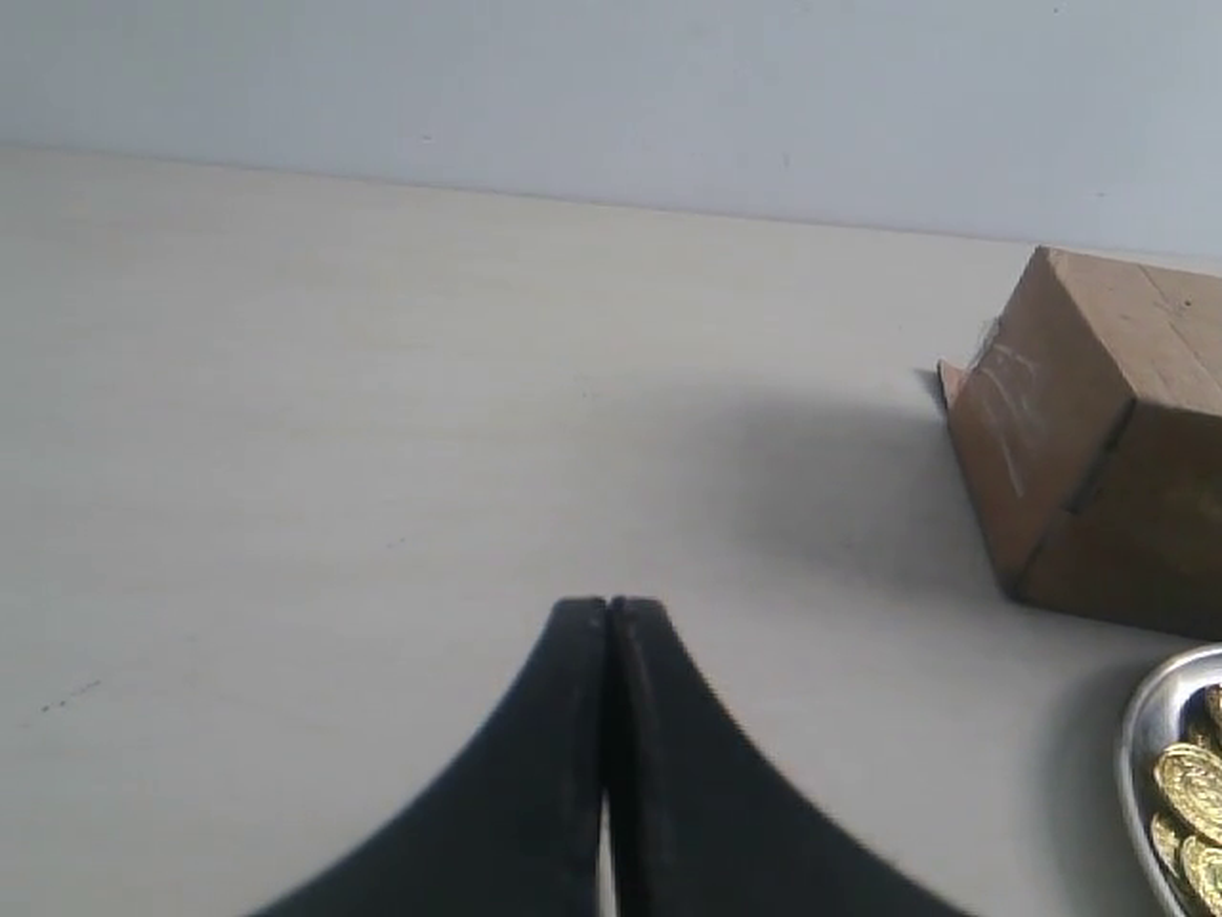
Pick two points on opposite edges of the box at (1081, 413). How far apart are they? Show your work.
Physical size: about 16.3 cm
Endpoints: (1081, 255), (1081, 616)
Apparent size = 616 - 255 = 361 px
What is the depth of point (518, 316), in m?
0.536
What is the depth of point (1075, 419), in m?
0.369
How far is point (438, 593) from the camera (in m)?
0.357
